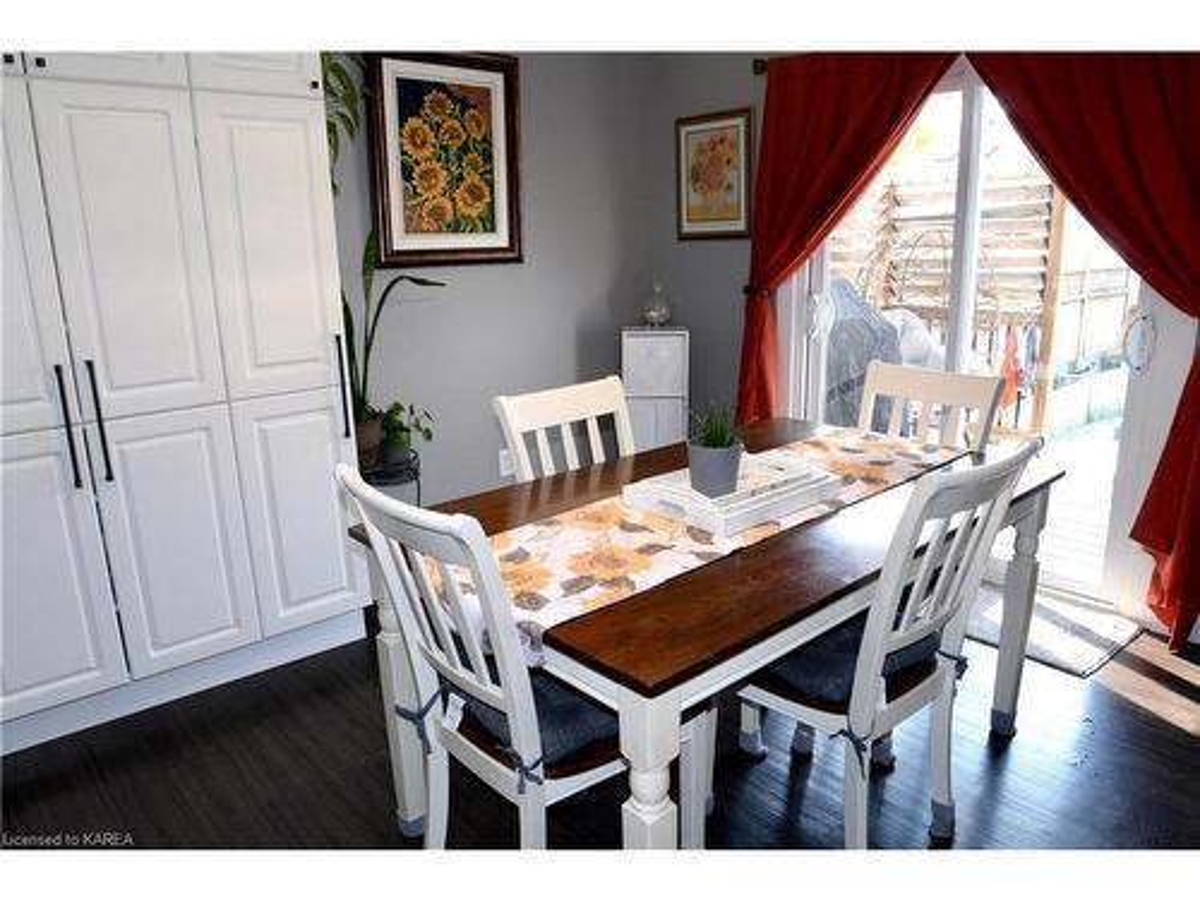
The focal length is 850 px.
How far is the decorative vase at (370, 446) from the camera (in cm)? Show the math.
Endpoints: (367, 418), (371, 465)
Real size ≈ 17.3 cm
Apparent size = √((371 - 367)² + (465 - 418)²) = 47 px
Depth = focal length · real size / apparent size = 850 · 17.3 / 47 = 312.9 cm
